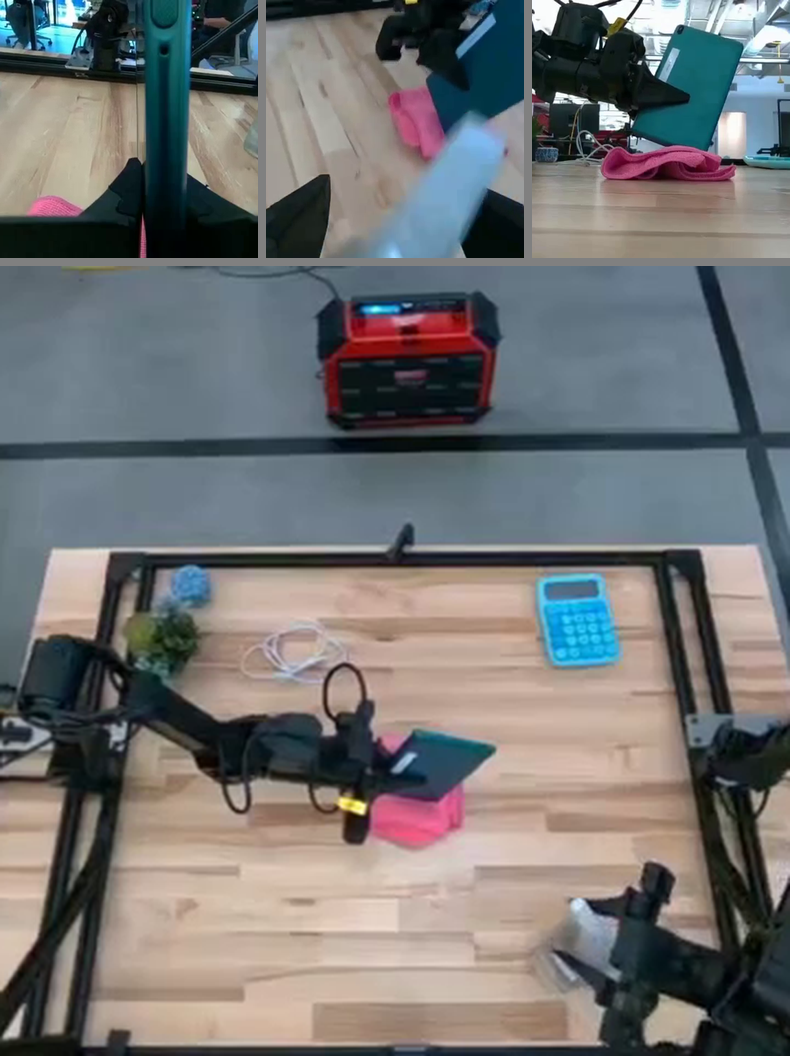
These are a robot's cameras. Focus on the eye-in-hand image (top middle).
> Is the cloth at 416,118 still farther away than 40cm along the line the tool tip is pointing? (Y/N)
N
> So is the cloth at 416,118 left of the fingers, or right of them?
Right!
